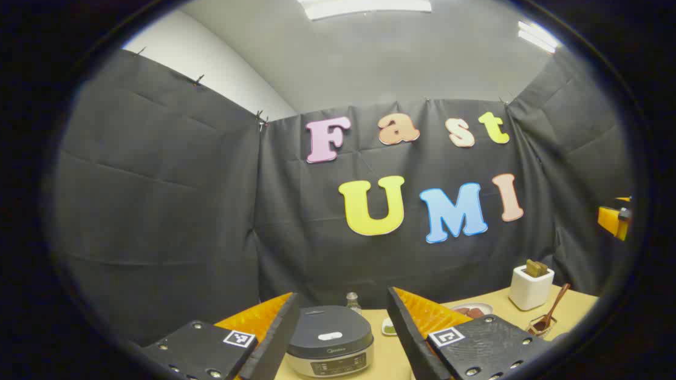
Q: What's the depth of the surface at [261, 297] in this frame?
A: 94.2 cm
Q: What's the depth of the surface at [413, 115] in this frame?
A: 113.4 cm
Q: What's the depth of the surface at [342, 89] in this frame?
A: 278.4 cm
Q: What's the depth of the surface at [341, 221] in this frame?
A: 99.9 cm
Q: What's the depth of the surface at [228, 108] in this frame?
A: 109.4 cm
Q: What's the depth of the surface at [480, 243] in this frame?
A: 78.7 cm
